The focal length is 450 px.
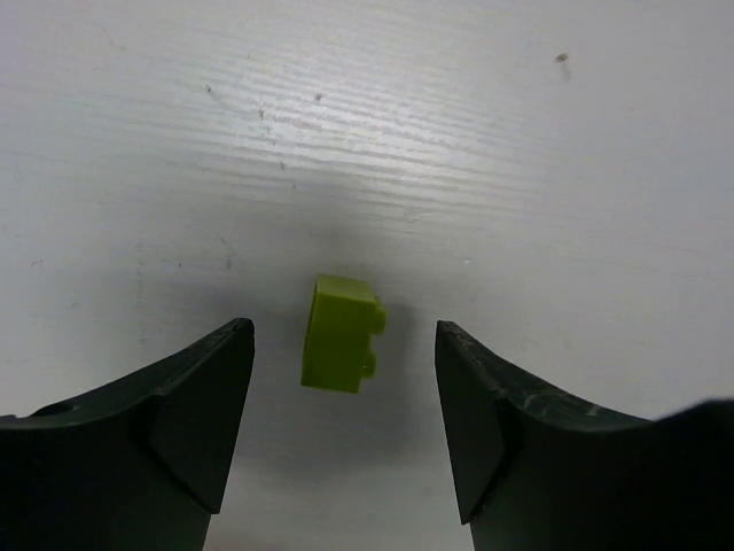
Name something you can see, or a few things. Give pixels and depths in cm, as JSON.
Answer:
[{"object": "loose lime brick", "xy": [341, 331], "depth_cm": 14.2}]

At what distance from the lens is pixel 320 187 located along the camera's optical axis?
0.16m

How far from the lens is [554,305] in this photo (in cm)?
18.1

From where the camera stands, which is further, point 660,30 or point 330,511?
point 330,511

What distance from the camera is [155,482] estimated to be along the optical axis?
81 mm

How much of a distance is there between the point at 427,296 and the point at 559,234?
0.06m

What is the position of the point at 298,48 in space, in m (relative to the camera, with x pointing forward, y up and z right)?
(0.154, 0.079, -0.021)

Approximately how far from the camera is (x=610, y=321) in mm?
185

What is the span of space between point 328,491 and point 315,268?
0.316 feet

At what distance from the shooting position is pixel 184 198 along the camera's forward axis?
0.16m

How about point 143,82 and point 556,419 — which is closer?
point 556,419

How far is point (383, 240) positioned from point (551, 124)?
0.08 meters

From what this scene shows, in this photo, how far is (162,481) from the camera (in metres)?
0.08

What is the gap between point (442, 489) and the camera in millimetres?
194

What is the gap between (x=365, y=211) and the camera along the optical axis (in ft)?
0.55

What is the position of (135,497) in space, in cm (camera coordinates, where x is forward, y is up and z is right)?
(7.4, -3.6, -3.7)

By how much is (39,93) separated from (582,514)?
19.0cm

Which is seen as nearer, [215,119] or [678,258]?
[215,119]
